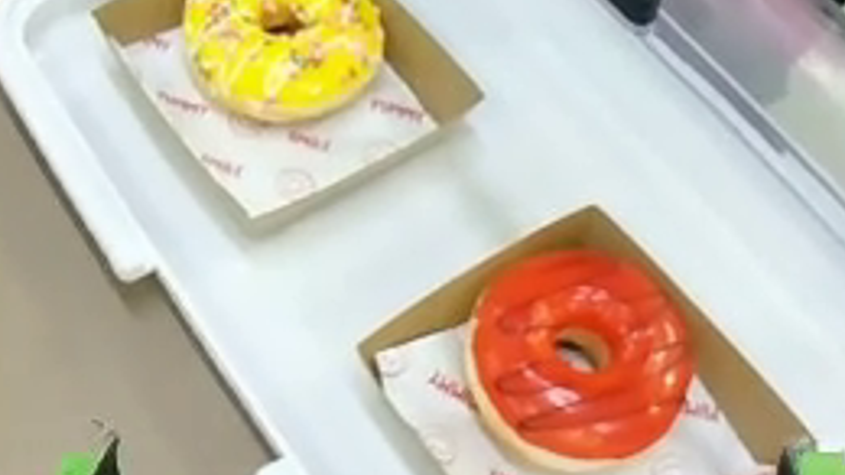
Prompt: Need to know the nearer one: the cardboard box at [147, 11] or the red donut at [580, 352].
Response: the red donut

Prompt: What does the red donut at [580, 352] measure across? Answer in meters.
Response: ~0.091 meters

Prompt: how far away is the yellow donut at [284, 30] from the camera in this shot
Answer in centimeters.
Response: ~56.8 centimeters

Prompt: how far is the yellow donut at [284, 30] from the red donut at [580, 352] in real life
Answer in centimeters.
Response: ~21.6 centimeters

